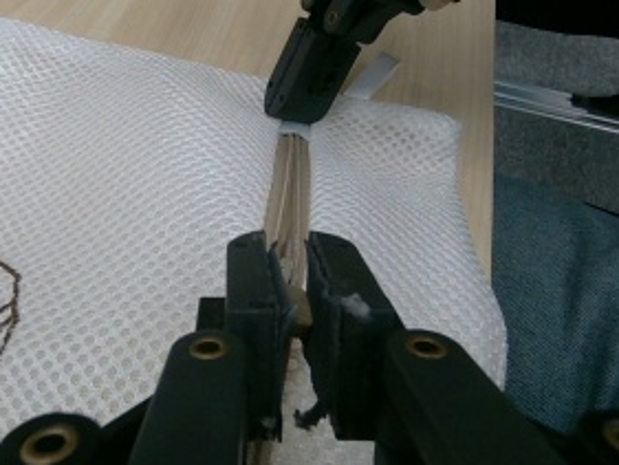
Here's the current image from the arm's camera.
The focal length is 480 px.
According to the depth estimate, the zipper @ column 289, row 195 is 19 cm from the camera.
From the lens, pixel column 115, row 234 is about 17 cm away.
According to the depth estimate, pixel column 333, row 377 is 8 cm from the camera.
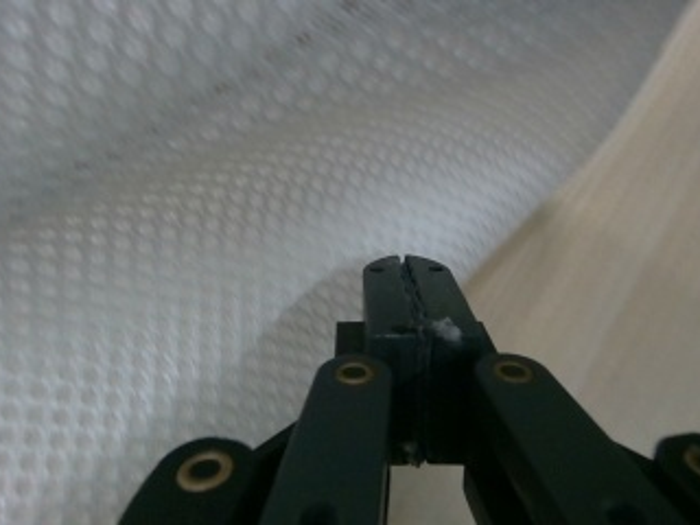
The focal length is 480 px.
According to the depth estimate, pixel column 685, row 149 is 17 cm from the camera.
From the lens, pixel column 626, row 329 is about 14 cm away.
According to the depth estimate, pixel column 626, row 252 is 15 cm from the camera.
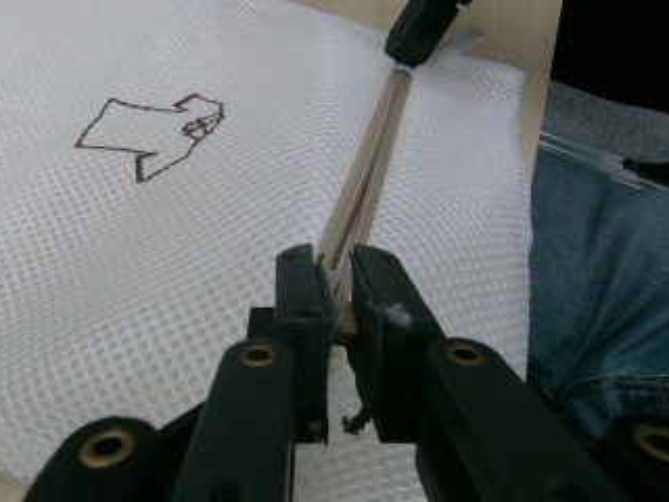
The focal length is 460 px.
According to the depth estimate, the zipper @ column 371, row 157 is 23 cm from the camera.
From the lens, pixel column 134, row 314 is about 17 cm away.
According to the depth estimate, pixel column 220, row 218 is 20 cm from the camera.
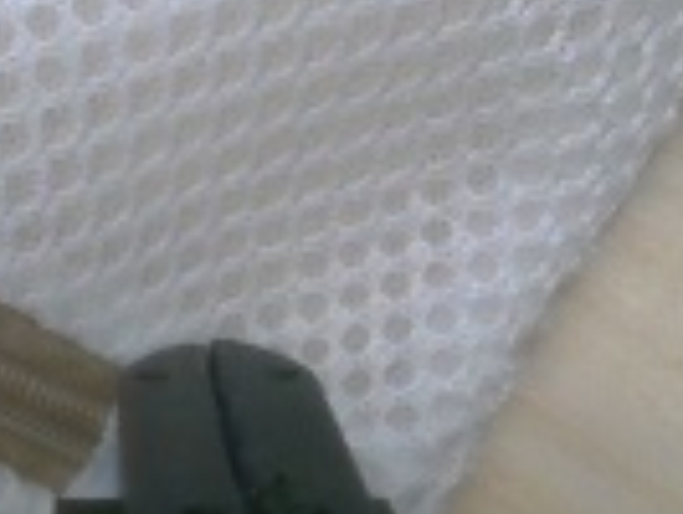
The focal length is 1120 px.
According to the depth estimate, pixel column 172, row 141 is 11 cm from the camera.
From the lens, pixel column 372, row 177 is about 12 cm away.
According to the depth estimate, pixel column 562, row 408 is 11 cm from the camera.
